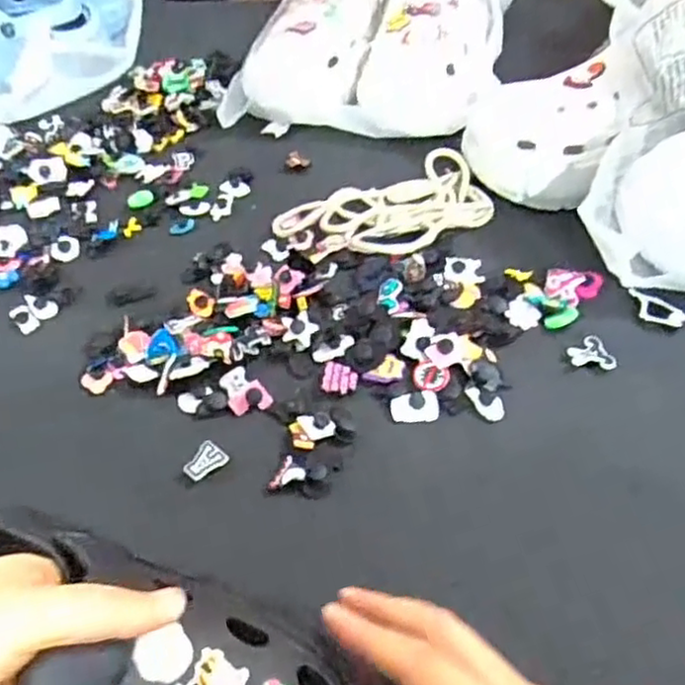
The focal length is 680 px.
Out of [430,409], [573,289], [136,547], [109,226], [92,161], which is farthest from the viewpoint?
[92,161]

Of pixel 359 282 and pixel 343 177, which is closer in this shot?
pixel 359 282

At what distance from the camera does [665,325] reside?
0.493m

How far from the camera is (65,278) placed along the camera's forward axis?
0.575 m

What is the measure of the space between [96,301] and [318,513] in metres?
0.272

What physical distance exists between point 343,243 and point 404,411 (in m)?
0.174

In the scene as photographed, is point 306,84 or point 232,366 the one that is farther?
point 306,84

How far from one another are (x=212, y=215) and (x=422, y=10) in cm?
29.6

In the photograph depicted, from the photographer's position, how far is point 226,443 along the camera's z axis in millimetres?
446

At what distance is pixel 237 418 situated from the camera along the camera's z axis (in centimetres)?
46.1

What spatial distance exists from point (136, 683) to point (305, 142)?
1.829 ft

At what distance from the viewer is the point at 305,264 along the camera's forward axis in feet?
1.801

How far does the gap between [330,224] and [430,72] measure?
19.6cm

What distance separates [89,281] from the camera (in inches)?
22.47

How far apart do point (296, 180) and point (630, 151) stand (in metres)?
0.298

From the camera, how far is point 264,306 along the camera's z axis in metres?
0.514

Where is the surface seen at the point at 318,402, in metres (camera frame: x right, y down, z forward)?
(-0.017, 0.042, 0.466)

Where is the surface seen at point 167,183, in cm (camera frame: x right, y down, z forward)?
(-16.9, -15.4, 65.3)

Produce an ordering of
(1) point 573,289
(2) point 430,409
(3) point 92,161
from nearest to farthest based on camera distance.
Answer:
(2) point 430,409 < (1) point 573,289 < (3) point 92,161

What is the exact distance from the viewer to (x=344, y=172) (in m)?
0.662

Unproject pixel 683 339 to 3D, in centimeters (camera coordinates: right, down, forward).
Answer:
(24.3, -0.2, 48.7)

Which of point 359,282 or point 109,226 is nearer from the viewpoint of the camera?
point 359,282

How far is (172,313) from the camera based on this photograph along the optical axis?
1.737ft
